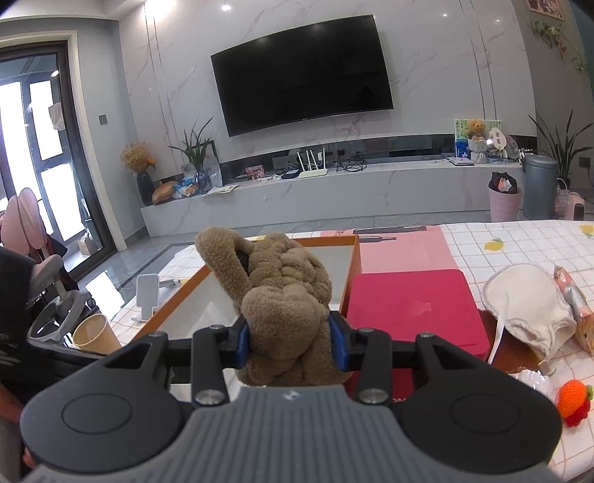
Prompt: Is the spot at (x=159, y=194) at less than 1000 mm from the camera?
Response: no

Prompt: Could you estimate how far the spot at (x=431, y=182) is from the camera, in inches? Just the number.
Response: 59.7

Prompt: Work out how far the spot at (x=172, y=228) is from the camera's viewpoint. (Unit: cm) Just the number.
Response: 225.2

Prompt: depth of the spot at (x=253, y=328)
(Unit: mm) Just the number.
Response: 118

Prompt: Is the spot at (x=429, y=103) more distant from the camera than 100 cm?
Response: yes

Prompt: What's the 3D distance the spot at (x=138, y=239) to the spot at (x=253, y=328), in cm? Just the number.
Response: 272.5

